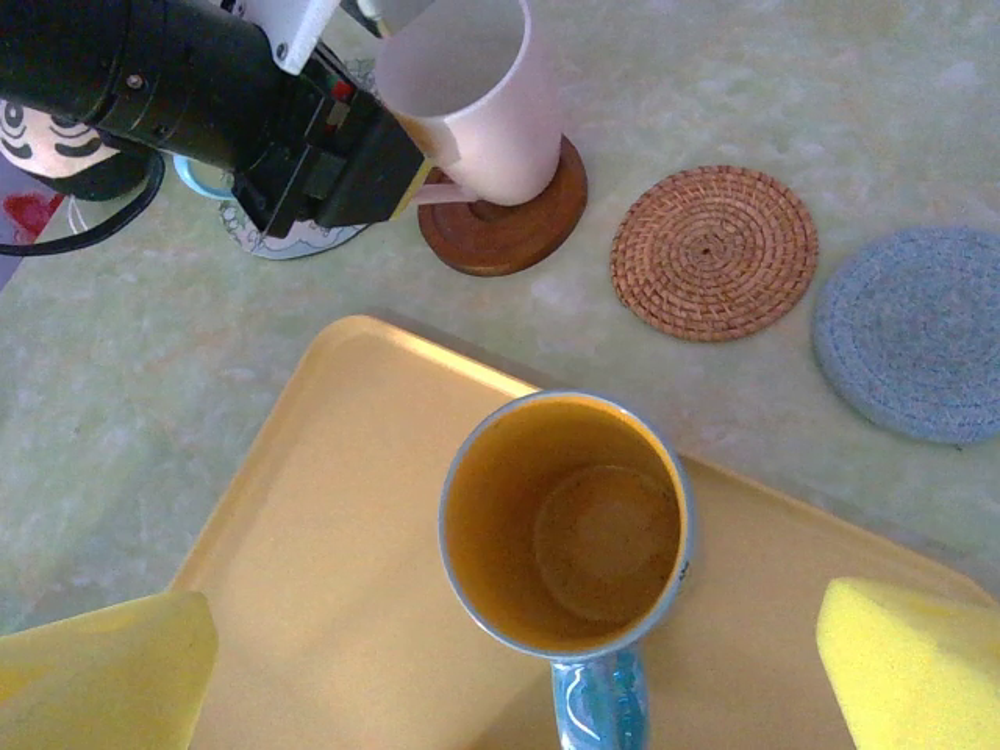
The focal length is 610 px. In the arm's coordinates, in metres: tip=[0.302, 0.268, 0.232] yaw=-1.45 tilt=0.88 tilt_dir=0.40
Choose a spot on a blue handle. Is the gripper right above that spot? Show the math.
Blue handle: at (602, 699)
Where the gripper would land: (623, 621)
Gap right in the picture ≈ -0.011 m
Gap up in the picture ≈ -0.022 m
Picture right, in the arm's axes = (cos(yaw), sin(yaw)) = (cos(-1.45), sin(-1.45)) = (0.121, -0.993)
Picture up, in the arm's axes = (-sin(yaw), cos(yaw)) = (0.993, 0.121)
Move = gap right · picture right + gap up · picture up = -0.011 · (0.121, -0.993) + (-0.022) · (0.993, 0.121) = (-0.023, 0.008) m
Goal = tip + move = (0.302, 0.268) + (-0.023, 0.008) = (0.279, 0.276) m
Distance to move = √((-0.023)² + 0.008²) = 0.024 m
Lined up (within 0.02 m)? 0.024 ≥ 0.02, so no
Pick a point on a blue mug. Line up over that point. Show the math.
Blue mug: at (567, 516)
Where the gripper would land: (623, 621)
Gap right in the picture ≈ -0.040 m
Gap up in the picture ≈ 0.050 m
Picture right, in the arm's axes = (cos(yaw), sin(yaw)) = (cos(-1.45), sin(-1.45)) = (0.121, -0.993)
Picture up, in the arm's axes = (-sin(yaw), cos(yaw)) = (0.993, 0.121)
Move = gap right · picture right + gap up · picture up = -0.040 · (0.121, -0.993) + 0.050 · (0.993, 0.121) = (0.045, 0.046) m
Goal = tip + move = (0.302, 0.268) + (0.045, 0.046) = (0.347, 0.314) m
Distance to move = √(0.045² + 0.046²) = 0.064 m
Lined up already (within 0.02 m)? 0.064 ≥ 0.02, so no
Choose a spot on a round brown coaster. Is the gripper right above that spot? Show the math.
Round brown coaster: at (716, 249)
Where the gripper would land: (623, 621)
Gap right in the picture ≈ 0.050 m
Gap up in the picture ≈ 0.188 m
Picture right, in the arm's axes = (cos(yaw), sin(yaw)) = (cos(-1.45), sin(-1.45)) = (0.121, -0.993)
Picture up, in the arm's axes = (-sin(yaw), cos(yaw)) = (0.993, 0.121)
Move = gap right · picture right + gap up · picture up = 0.050 · (0.121, -0.993) + 0.188 · (0.993, 0.121) = (0.193, -0.027) m
Goal = tip + move = (0.302, 0.268) + (0.193, -0.027) = (0.495, 0.241) m
Distance to move = √(0.193² + (-0.027)²) = 0.195 m
Lined up (within 0.02 m)? 0.195 ≥ 0.02, so no
